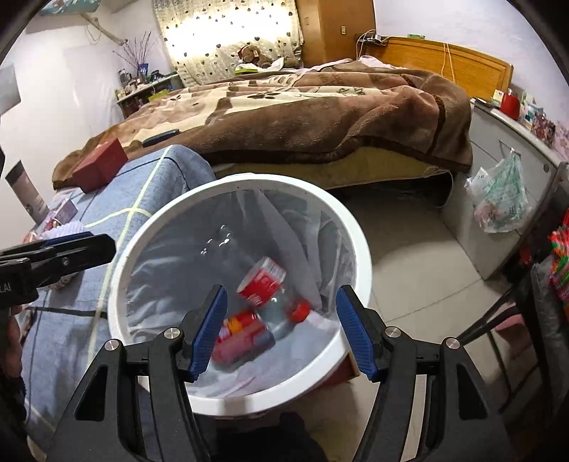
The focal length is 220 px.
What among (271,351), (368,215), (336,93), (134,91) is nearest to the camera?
(271,351)

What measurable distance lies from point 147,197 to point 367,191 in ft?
3.098

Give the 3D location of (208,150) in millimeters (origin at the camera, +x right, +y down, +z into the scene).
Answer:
(-186, -227, 533)

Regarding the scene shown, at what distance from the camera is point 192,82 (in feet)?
6.282

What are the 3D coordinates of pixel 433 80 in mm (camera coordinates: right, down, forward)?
(618, -620, 540)

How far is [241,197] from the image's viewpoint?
0.838 feet

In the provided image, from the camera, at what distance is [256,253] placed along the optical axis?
29.0 centimetres

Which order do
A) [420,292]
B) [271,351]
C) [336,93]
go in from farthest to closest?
1. [336,93]
2. [420,292]
3. [271,351]

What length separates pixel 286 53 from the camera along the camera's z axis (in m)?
1.837

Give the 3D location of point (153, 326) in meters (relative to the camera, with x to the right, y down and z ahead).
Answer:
(-0.131, 0.095, 0.186)

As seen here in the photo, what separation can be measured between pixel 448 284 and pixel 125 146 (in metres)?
1.346

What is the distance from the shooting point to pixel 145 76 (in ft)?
5.563

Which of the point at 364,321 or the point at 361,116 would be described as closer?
the point at 364,321

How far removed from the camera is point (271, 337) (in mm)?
250

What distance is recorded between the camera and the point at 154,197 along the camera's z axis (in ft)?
0.934

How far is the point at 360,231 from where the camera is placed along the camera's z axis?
0.170 m

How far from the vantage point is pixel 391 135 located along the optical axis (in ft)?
1.809

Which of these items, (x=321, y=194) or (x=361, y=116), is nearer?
(x=321, y=194)

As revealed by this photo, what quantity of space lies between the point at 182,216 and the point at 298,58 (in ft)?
8.542

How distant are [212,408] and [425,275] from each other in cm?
79.5

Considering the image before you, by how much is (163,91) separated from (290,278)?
2.436 m

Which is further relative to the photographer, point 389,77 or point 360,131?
point 389,77

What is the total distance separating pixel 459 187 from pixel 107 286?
101.6 cm
